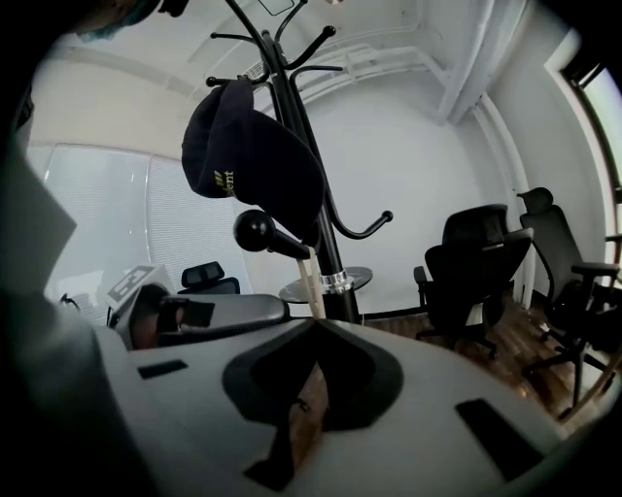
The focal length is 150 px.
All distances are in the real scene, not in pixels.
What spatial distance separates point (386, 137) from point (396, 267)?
4.652 feet

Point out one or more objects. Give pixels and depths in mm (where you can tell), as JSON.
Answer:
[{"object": "thin pale strip", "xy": [310, 277]}, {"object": "ball-tipped hook", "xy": [258, 233], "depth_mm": 66}]

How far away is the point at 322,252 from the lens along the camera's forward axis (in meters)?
0.19

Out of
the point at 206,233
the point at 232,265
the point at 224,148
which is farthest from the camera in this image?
the point at 232,265

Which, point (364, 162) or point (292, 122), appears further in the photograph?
point (364, 162)

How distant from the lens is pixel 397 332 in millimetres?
1231

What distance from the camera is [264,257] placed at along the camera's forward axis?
74.13 inches

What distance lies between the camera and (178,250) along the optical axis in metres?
1.17

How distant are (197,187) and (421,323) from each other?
72.61 inches

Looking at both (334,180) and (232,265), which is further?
(232,265)

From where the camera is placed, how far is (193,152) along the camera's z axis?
0.412 feet

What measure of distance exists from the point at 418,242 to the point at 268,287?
1868mm

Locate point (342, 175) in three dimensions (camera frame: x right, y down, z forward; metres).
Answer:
(0.310, -0.799, 1.513)

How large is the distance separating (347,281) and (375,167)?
1602 mm

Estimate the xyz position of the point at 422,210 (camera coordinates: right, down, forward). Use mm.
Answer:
(1070, -370, 1247)

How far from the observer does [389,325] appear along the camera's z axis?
4.475 feet

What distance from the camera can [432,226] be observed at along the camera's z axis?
1.22 metres

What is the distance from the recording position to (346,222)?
1548 mm
